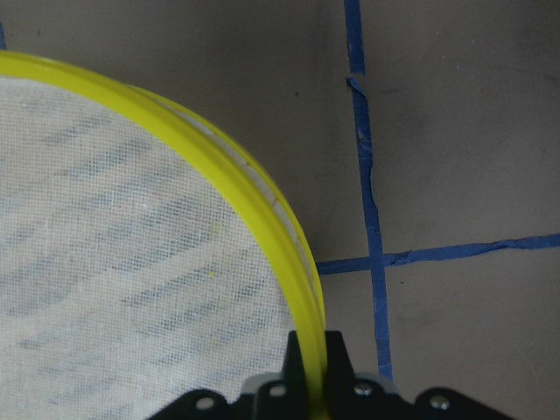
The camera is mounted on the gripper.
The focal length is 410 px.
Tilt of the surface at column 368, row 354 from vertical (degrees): 90°
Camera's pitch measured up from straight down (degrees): 10°
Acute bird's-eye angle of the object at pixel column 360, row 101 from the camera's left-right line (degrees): 82°
